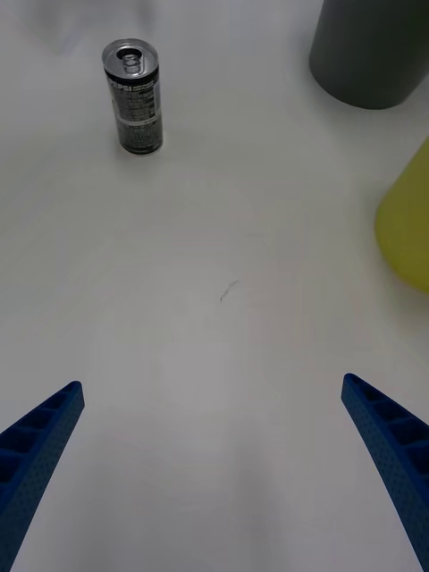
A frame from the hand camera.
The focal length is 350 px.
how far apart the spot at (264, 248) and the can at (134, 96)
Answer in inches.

About 7.7 in, straight-line.

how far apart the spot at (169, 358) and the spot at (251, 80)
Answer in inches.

About 15.3 in, straight-line.

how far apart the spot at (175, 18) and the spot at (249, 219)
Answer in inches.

About 13.5 in, straight-line.

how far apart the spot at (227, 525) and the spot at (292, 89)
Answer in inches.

About 20.3 in, straight-line.

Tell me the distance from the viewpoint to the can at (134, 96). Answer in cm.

32.8 cm, roughly.

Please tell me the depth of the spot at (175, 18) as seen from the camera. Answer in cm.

Its depth is about 49.7 cm.

